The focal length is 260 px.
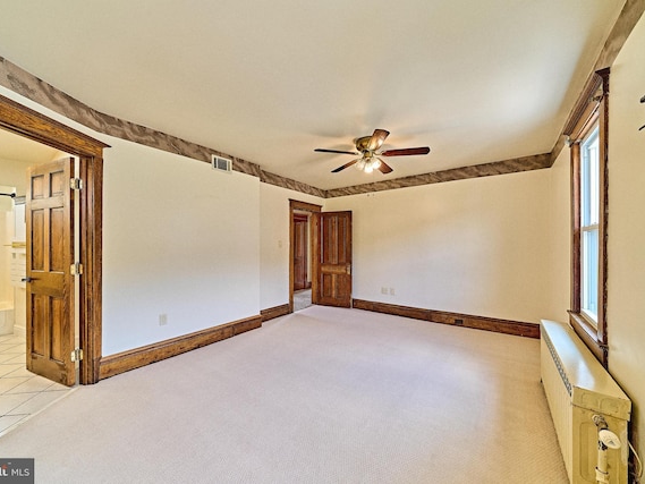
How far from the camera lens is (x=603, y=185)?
1683 millimetres

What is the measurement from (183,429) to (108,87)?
2718mm

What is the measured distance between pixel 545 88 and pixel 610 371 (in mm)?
2099

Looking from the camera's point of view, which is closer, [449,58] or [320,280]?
[449,58]

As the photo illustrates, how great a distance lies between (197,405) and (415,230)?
4151 mm

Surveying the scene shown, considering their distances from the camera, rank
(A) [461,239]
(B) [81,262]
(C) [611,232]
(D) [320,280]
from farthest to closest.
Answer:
1. (D) [320,280]
2. (A) [461,239]
3. (B) [81,262]
4. (C) [611,232]

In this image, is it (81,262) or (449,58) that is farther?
(81,262)

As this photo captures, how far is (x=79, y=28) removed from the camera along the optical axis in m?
1.54

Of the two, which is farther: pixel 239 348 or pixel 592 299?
pixel 239 348

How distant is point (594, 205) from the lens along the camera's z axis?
2.28 m

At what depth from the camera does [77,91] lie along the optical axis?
218 centimetres

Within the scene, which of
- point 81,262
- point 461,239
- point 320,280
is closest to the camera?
point 81,262

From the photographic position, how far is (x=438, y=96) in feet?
7.47

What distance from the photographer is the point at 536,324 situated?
12.5 ft

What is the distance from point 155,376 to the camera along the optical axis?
8.56 ft

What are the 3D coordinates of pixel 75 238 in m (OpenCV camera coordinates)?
(-2.33, -0.03, 2.45)

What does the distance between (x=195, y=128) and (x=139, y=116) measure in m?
0.51

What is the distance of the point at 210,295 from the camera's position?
141 inches

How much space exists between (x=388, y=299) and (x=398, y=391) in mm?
2841

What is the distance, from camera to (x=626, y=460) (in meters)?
1.25

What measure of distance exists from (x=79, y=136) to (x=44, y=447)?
2381 millimetres

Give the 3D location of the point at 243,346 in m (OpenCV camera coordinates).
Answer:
(-1.04, 1.36, 3.43)

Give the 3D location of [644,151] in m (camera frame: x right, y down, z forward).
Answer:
(1.47, -0.41, 1.23)
